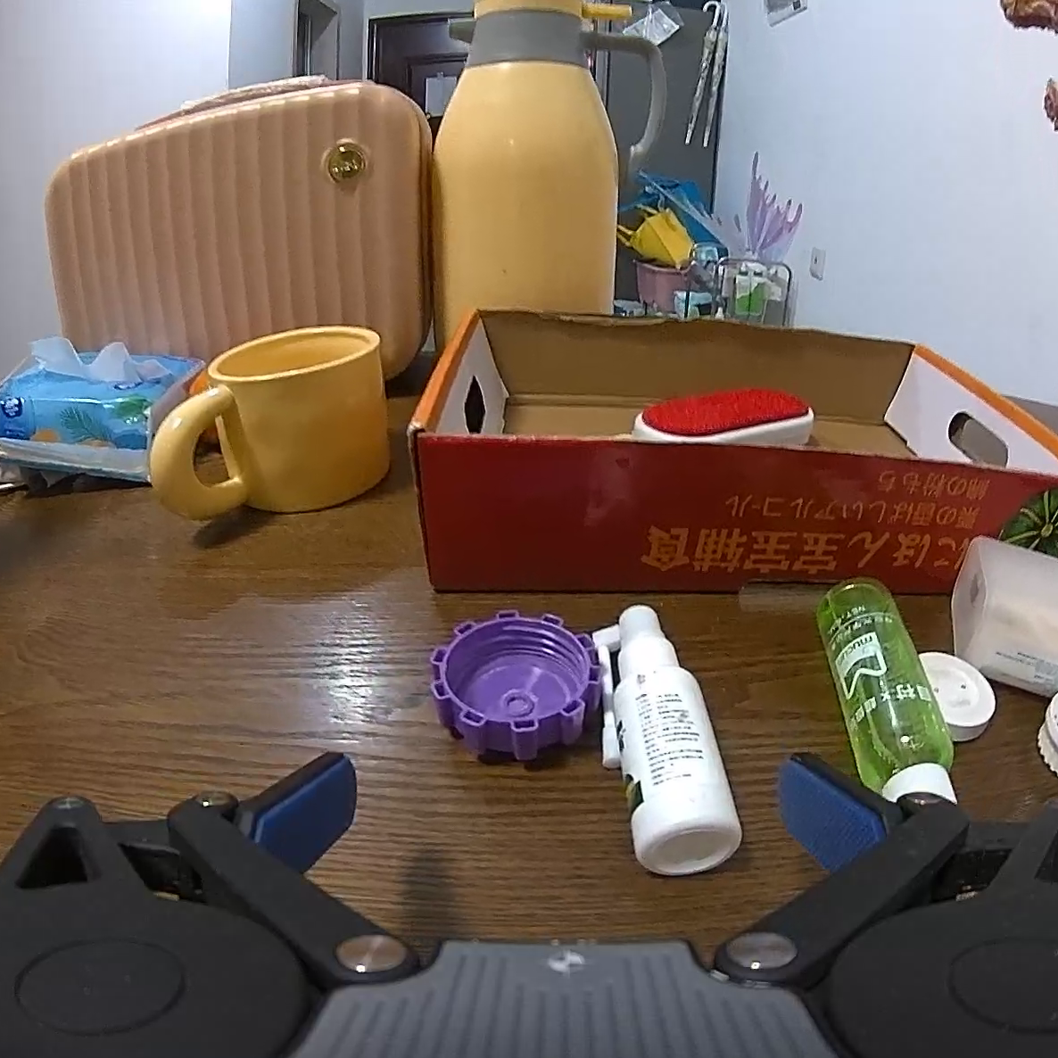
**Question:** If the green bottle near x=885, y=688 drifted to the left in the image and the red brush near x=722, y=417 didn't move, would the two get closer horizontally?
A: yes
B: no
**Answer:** A: yes

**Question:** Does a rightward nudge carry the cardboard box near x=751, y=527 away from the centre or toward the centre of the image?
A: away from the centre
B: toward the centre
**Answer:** A: away from the centre

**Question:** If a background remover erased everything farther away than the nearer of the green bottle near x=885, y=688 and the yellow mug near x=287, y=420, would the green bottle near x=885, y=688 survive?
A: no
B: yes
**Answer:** B: yes

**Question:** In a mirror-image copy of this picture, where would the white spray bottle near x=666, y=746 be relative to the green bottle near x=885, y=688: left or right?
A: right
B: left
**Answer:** A: right

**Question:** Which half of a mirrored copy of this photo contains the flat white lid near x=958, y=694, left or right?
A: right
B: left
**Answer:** B: left

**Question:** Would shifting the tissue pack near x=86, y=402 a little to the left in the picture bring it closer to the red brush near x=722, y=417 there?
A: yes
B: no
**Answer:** B: no

